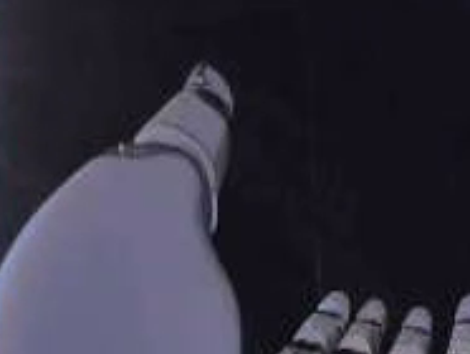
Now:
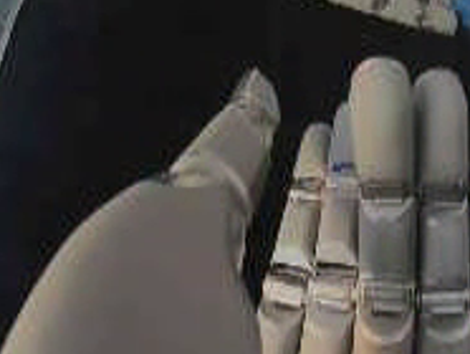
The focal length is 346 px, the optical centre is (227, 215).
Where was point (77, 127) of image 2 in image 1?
[80, 33]
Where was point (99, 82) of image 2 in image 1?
out of view
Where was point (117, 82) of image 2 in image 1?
out of view
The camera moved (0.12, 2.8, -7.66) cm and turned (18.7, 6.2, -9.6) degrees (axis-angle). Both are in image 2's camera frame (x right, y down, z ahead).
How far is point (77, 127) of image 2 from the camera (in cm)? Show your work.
In image 1: (80, 33)
Lens distortion: too large to triangulate
Depth ~ 103.5 cm
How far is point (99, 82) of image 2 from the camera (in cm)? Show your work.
In image 1: out of view, so can't triangulate
Depth ~ 104.0 cm
